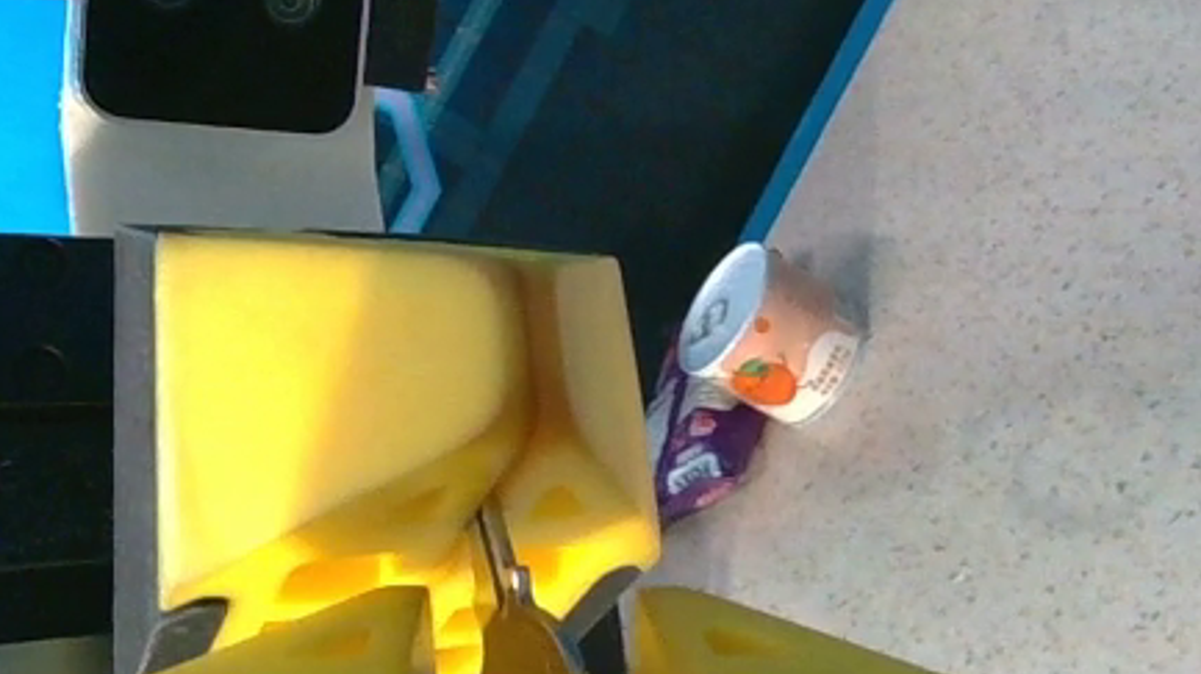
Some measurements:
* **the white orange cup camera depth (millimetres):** 520
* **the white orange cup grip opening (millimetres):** 89
